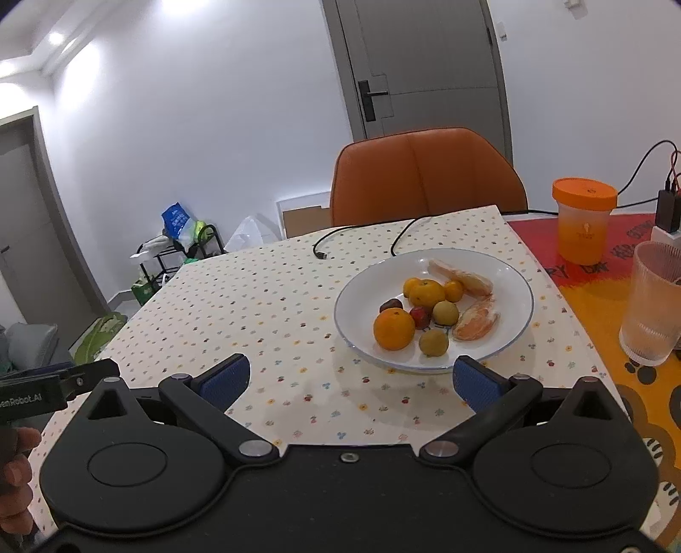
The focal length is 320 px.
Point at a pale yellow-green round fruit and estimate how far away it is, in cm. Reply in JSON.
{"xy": [445, 314], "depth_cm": 30.4}
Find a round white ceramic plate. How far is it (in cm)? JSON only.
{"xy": [379, 283], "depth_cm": 37.9}
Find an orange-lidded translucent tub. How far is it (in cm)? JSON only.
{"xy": [587, 202], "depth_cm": 30.5}
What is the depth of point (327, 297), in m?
0.418
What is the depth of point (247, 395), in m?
0.293
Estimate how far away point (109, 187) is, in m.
1.824
